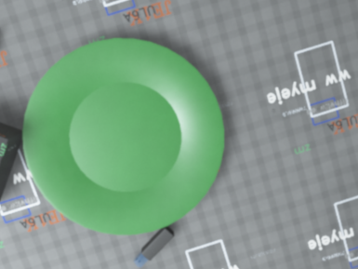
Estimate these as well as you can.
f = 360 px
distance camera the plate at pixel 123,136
41.7cm
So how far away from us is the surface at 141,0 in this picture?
39.3cm
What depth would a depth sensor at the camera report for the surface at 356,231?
45.4cm
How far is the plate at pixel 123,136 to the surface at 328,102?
24.2cm
